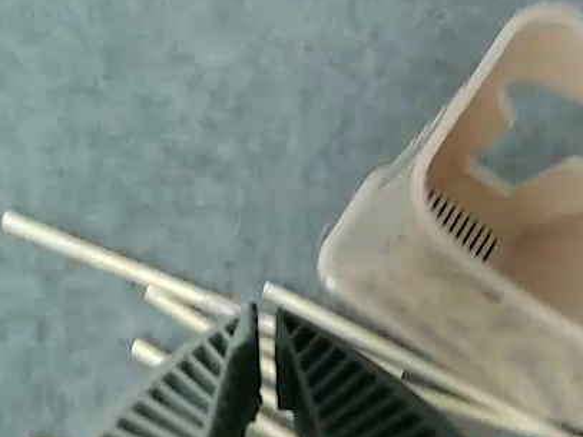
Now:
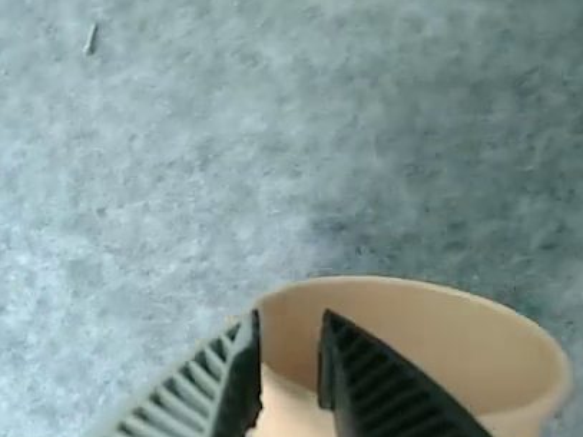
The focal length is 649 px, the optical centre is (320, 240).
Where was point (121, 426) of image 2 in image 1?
on the gripper
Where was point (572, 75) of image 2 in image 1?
out of view
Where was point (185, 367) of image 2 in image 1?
on the gripper
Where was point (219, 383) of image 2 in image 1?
on the gripper
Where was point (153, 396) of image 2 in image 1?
on the gripper
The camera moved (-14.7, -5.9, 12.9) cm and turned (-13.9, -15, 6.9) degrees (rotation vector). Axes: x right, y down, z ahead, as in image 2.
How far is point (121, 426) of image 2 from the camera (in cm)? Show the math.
Match in image 1: it moves with the camera, so can't triangulate
Depth ≈ 9.6 cm
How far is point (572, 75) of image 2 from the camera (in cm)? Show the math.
Match in image 1: out of view, so can't triangulate
Depth ≈ 15.3 cm
